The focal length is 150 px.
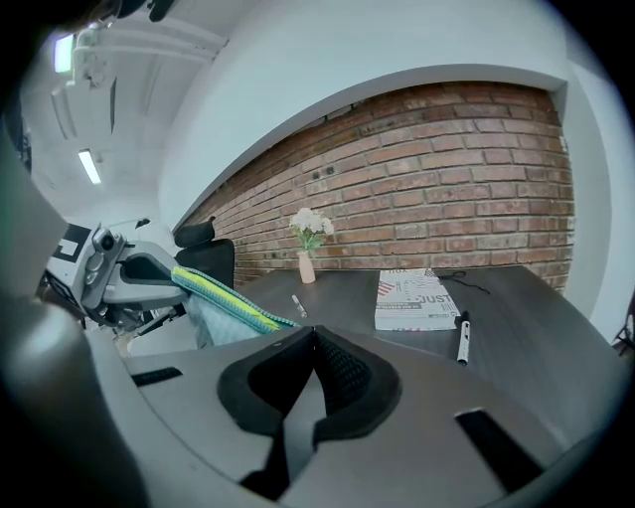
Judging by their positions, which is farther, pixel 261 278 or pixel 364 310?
pixel 261 278

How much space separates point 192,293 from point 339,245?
594mm

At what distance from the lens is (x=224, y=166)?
2.498ft

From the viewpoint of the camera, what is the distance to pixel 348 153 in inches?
21.06

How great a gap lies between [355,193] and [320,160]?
22.1cm

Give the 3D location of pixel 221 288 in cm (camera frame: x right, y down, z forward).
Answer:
(-9.3, 3.4, 12.8)

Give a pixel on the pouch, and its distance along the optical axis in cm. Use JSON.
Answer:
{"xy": [224, 298], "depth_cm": 12.3}

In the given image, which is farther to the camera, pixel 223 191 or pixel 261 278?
pixel 223 191

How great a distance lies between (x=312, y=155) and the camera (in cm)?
61.2

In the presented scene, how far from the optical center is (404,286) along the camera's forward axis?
36.7cm

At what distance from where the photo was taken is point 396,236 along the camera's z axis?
0.536 metres

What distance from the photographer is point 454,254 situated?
0.436 metres

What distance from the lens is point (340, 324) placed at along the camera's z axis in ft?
1.103

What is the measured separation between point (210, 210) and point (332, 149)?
132.5cm

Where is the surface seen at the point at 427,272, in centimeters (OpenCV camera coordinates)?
(34.2, 5.9, 40.4)

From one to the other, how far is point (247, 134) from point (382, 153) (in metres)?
0.645

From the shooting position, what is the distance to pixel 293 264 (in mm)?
851

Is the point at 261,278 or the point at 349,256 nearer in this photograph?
the point at 349,256
